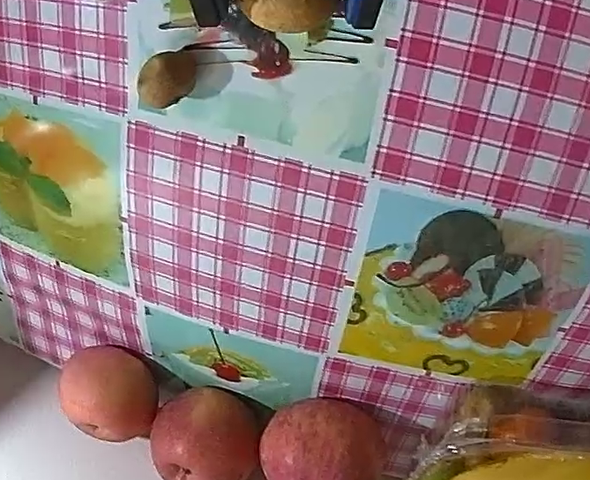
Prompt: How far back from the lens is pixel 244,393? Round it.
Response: 38 cm

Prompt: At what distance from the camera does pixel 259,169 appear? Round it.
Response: 26 cm

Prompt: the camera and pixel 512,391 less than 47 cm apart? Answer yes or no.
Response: Yes

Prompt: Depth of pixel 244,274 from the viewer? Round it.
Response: 30 cm

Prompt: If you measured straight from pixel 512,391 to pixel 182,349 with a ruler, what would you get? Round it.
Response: 22 cm

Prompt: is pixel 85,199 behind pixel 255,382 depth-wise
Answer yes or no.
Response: No

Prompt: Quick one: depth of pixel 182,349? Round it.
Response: 37 cm

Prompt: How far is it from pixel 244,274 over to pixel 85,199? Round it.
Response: 11 cm

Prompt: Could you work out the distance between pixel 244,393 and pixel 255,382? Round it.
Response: 2 cm

